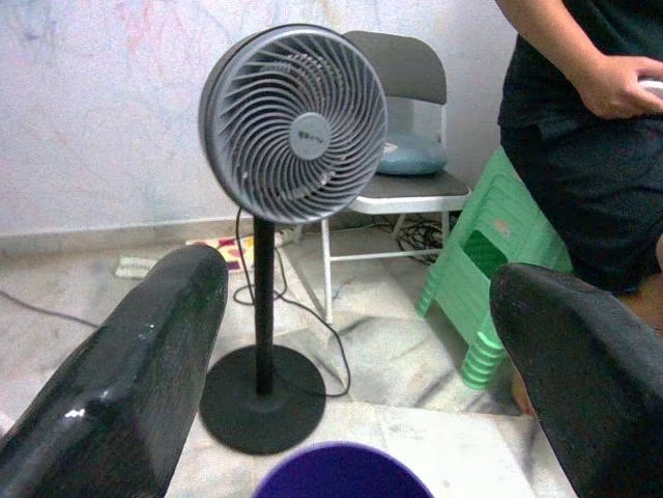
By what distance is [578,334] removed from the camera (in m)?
0.070

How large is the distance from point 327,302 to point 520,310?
3.563 ft

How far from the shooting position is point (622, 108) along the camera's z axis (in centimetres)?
67.7

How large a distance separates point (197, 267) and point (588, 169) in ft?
2.611

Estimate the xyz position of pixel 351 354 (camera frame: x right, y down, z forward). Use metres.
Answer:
(0.049, 0.274, 1.107)

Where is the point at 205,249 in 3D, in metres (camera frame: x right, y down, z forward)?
(-0.027, 0.000, 0.091)

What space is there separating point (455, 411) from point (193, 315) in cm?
105.7

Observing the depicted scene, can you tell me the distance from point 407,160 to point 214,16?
62.6 cm

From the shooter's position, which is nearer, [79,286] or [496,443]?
[496,443]

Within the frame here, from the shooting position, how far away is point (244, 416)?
0.907m

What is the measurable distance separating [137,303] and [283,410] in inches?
36.56

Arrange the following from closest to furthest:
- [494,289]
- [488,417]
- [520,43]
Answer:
[494,289], [520,43], [488,417]

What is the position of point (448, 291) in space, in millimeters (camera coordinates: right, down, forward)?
(313, 112, 1144)

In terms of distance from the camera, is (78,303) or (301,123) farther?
(78,303)

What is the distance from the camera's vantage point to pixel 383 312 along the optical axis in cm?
125.0

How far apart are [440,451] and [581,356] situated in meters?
0.970

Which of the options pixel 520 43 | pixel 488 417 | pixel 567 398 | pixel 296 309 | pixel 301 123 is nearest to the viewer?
pixel 567 398

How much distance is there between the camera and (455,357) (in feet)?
3.770

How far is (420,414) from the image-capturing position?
0.987 m

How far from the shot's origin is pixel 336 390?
1.007m

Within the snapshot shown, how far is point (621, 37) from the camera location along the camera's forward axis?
0.711 metres

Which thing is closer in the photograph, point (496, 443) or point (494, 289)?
point (494, 289)

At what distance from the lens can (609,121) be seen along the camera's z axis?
70.8 centimetres
